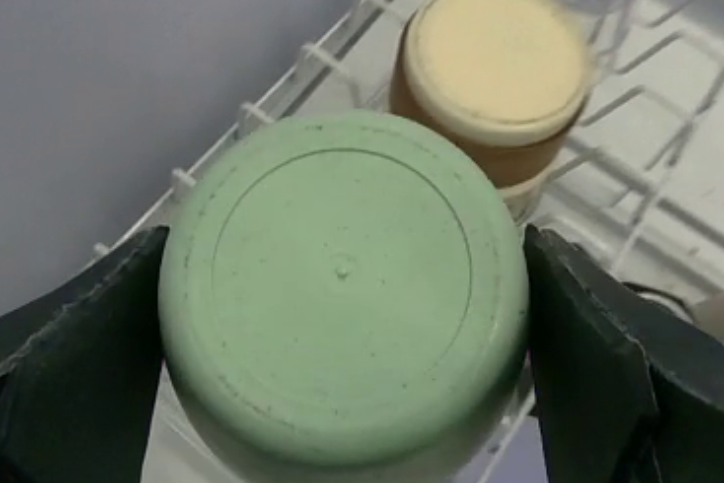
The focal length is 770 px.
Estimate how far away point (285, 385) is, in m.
0.108
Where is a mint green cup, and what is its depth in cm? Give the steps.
Position in the image: (344, 284)
Edge pixels: (160, 312), (525, 312)
Size in pixels = 525 − 160 = 365 px
Real size ≈ 5.5 cm
Depth = focal length × real size ÷ size in pixels = 770 × 5.5 ÷ 365 = 11.6 cm
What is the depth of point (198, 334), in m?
0.112
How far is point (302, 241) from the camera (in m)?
0.119
